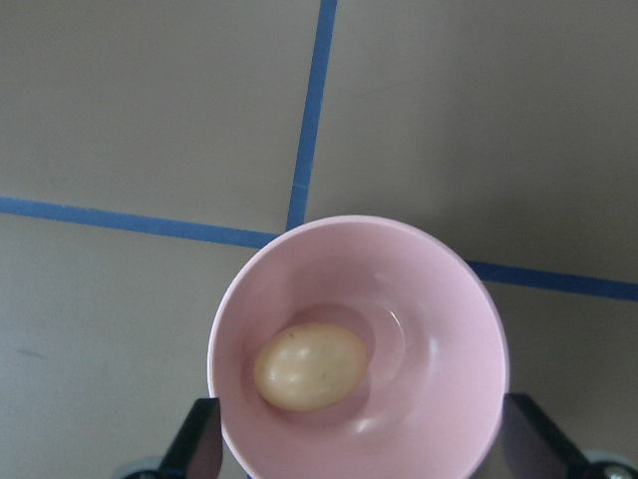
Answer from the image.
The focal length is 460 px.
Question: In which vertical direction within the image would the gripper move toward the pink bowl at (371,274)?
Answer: up

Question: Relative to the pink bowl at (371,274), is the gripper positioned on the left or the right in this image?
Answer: left

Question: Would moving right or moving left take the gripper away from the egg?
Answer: right

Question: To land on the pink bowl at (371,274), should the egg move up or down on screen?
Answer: up

